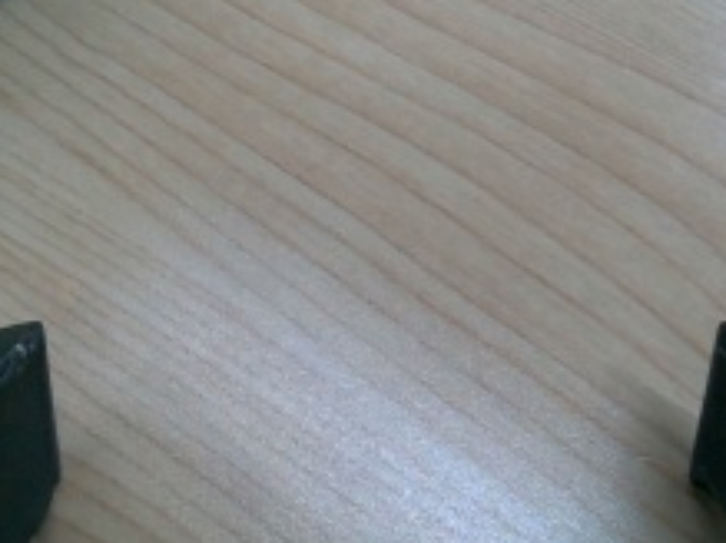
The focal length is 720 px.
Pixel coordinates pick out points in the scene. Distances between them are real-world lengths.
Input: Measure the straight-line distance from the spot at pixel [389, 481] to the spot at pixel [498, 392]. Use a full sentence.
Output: The Euclidean distance from the spot at pixel [389, 481] to the spot at pixel [498, 392] measures 0.021 m.
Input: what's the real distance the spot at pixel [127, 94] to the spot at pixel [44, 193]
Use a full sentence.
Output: Measured point to point, the spot at pixel [127, 94] and the spot at pixel [44, 193] are 0.025 m apart.
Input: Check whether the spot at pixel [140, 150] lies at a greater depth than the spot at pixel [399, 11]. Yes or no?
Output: No.
